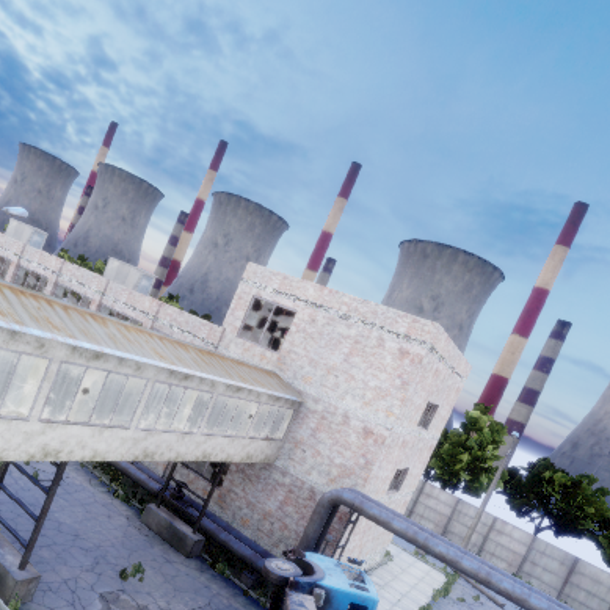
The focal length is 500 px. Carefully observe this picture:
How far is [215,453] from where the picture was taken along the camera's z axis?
17.2 metres

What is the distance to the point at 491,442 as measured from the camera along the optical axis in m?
42.7

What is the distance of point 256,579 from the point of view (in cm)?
1824

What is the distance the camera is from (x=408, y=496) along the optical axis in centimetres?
2800

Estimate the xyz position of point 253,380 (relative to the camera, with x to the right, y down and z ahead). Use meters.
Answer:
(-2.00, 2.89, 18.55)

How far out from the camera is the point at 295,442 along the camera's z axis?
2141 cm

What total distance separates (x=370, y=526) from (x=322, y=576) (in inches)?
342

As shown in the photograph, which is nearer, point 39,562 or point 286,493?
point 39,562

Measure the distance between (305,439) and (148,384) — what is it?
9.84m

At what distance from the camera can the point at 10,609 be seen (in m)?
11.3

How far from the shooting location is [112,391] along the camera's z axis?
1677 centimetres

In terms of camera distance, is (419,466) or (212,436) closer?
(212,436)

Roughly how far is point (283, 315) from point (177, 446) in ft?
47.2

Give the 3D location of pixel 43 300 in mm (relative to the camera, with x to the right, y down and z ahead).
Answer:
(-6238, -100, 11382)

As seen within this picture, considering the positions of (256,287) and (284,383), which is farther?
(256,287)

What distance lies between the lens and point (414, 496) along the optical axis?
42.2 metres

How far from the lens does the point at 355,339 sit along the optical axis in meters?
21.7

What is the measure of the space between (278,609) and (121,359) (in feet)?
30.9

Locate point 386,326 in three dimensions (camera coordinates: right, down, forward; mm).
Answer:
(3225, 1050, 21283)

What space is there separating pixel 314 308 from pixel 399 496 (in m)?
11.3

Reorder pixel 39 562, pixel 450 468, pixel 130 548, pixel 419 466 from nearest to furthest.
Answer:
pixel 39 562 < pixel 130 548 < pixel 419 466 < pixel 450 468

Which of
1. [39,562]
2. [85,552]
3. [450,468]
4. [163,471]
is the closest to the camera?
[39,562]

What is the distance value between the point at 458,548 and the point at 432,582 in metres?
14.8
